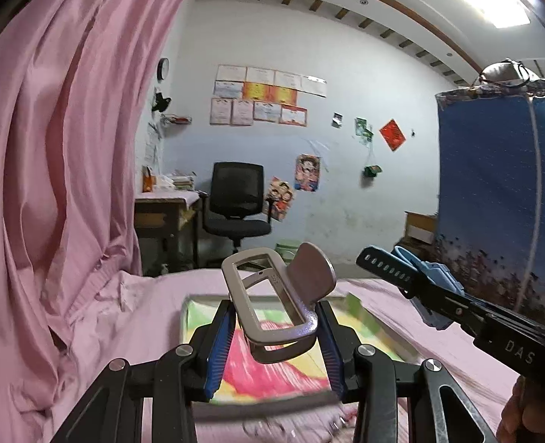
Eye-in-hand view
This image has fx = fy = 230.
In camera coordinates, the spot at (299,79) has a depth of 209 centimeters.
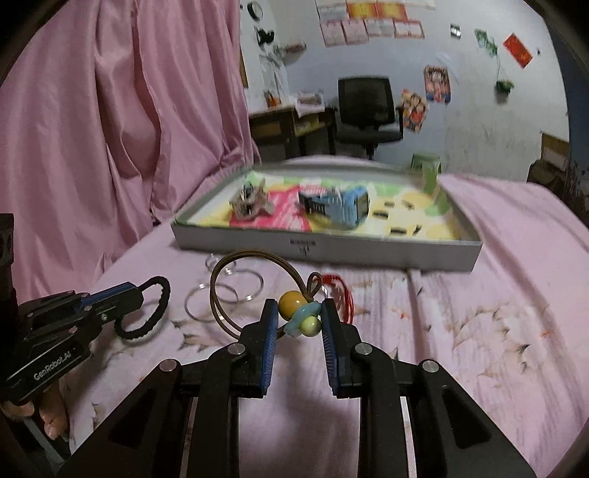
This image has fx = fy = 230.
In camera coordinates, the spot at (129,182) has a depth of 47 centimeters.
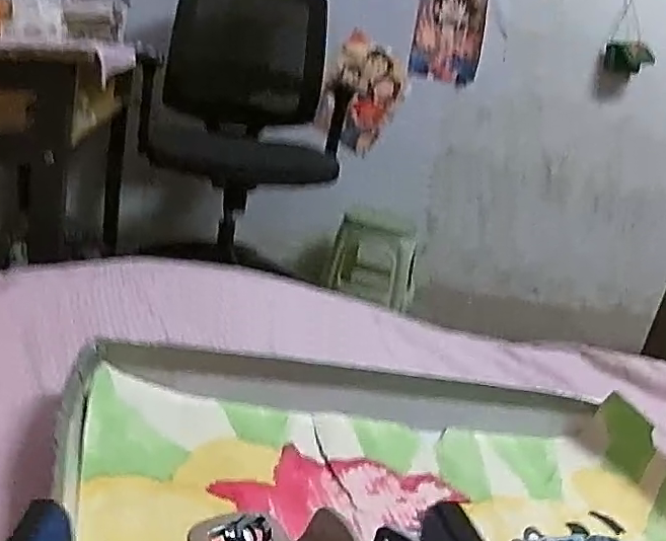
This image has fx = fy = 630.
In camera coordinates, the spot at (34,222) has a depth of 86 centimeters.
